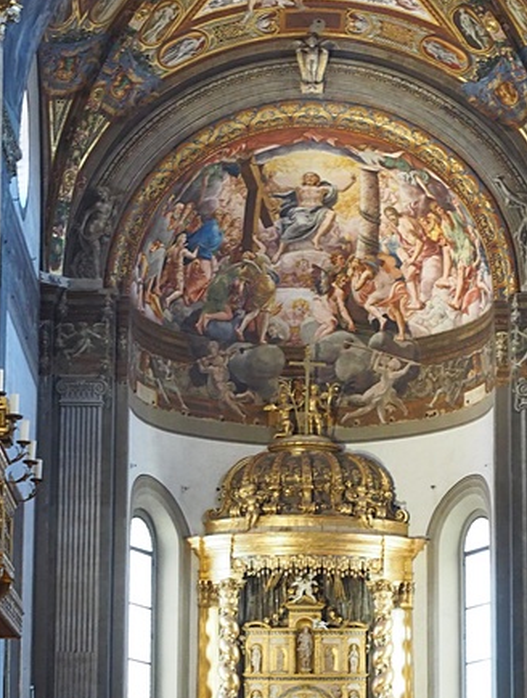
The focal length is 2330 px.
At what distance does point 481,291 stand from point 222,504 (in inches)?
210

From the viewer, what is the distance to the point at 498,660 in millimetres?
34917

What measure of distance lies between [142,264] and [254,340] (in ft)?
9.00

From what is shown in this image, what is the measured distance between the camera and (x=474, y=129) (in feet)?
118

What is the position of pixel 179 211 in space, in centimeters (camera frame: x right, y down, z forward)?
(-136, -222, 3773)

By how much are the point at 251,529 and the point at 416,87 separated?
7.38 meters

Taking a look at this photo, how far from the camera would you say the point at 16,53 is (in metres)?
29.2

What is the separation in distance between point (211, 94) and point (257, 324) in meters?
4.37

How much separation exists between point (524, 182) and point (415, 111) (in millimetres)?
2125

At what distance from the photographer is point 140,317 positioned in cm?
3706

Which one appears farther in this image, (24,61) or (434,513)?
(434,513)

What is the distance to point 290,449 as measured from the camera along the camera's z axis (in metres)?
37.1

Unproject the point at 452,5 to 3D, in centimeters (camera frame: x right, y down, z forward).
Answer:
(280, -509, 3465)

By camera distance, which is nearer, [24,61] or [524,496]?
[24,61]

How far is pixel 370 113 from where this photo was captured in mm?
36990

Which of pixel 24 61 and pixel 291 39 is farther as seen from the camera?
pixel 291 39

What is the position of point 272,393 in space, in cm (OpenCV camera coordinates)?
(15, 73, 3870)

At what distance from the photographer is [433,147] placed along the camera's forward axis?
1443 inches

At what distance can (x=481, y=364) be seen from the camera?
37.0 metres

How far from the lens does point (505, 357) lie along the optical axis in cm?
3560

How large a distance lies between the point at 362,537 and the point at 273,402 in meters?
2.78
